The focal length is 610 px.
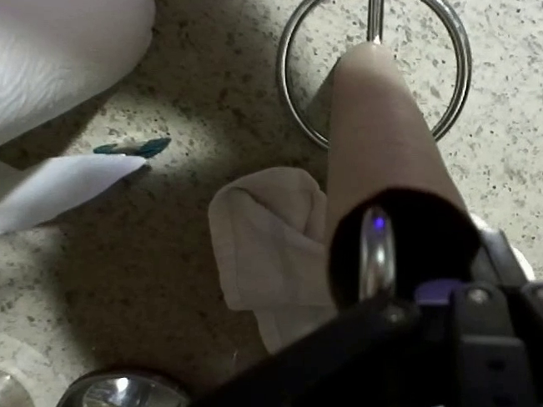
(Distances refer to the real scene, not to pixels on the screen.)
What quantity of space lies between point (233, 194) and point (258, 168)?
0.027 metres

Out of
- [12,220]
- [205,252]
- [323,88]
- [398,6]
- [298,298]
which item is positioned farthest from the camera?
[205,252]

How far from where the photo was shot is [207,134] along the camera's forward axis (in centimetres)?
45.8

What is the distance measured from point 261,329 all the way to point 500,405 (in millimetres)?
428

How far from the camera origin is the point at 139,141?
467 mm

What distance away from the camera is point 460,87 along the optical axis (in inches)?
16.34

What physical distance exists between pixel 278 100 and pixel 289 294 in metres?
0.145

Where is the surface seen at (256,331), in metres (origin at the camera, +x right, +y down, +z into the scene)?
(-0.011, 0.106, 0.516)

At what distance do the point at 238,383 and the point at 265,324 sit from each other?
404mm

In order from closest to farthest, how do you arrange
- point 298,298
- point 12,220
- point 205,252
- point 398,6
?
point 12,220, point 398,6, point 298,298, point 205,252

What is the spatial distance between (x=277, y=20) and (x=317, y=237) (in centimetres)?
15.6

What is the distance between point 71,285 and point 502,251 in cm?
44.0

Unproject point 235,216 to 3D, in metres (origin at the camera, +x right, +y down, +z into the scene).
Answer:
(-0.025, 0.010, 0.461)

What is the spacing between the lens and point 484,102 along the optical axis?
417 millimetres

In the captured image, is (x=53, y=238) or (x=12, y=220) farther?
(x=53, y=238)

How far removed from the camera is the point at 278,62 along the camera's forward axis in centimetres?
42.9

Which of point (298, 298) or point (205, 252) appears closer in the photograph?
point (298, 298)

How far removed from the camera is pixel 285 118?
44.4 centimetres

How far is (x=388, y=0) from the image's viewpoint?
403 millimetres

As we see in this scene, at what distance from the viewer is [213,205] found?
0.464m

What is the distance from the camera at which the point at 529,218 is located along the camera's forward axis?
44.4 cm

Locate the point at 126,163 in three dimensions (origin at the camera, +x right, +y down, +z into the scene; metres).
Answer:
(-0.099, -0.028, 0.444)

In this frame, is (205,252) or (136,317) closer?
(205,252)
